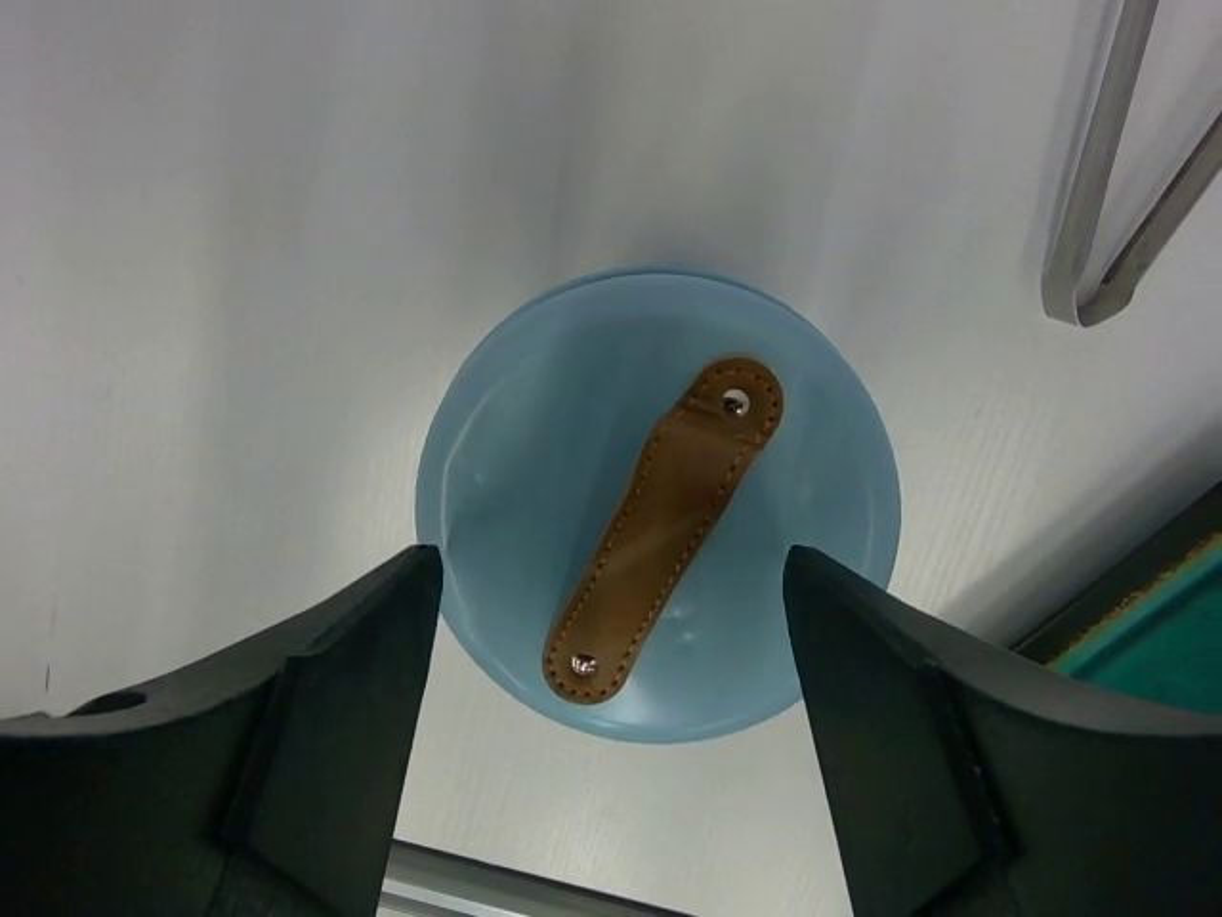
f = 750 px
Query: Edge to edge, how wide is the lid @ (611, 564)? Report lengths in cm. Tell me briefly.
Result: 8.2 centimetres
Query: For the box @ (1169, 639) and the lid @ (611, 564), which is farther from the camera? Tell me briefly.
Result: Looks like the box.
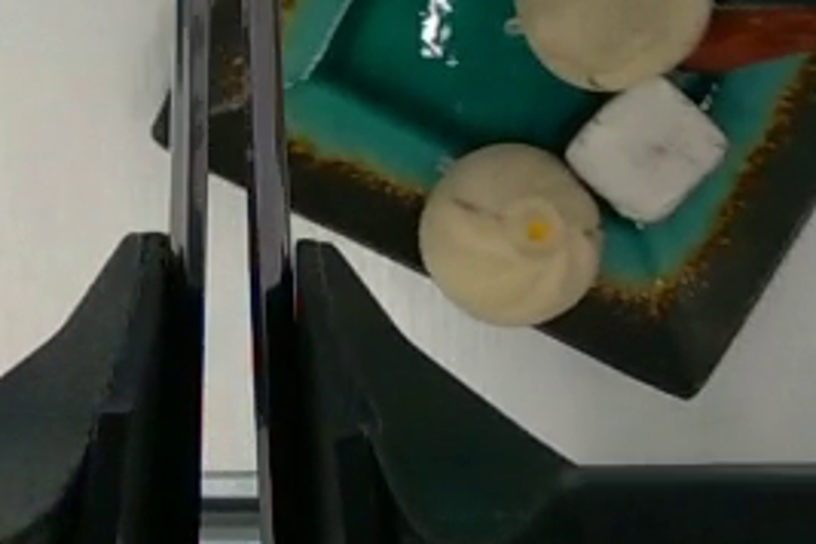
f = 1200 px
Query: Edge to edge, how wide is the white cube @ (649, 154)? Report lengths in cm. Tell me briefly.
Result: 4.1 centimetres
